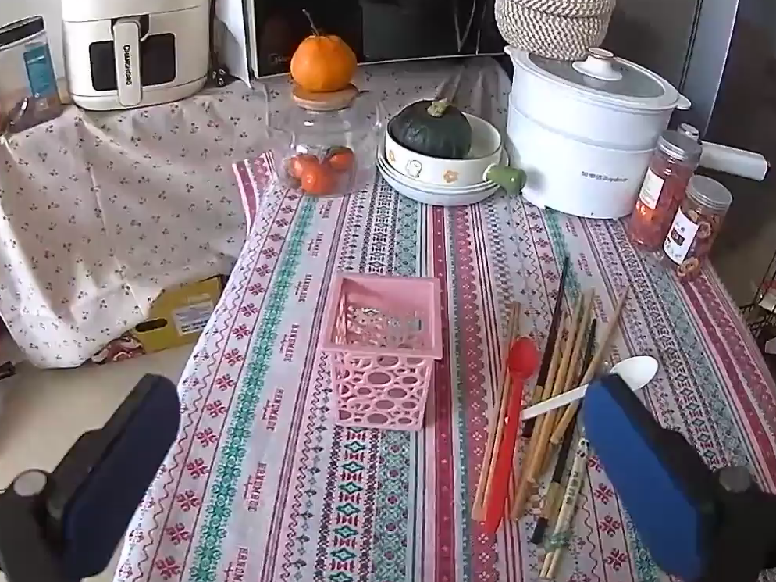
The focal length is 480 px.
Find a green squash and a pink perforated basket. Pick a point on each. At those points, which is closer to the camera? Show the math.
Green squash: pixel (428, 126), depth ~ 56.1 cm
Pink perforated basket: pixel (381, 324), depth ~ 36.6 cm
Compare the depths: 36.6 < 56.1
Answer: pink perforated basket
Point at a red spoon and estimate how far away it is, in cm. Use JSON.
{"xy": [524, 356], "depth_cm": 40.2}
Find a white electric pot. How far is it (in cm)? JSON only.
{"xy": [585, 126], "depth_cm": 50.1}
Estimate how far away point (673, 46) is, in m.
0.634
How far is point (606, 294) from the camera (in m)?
0.480
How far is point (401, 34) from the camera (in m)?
0.688
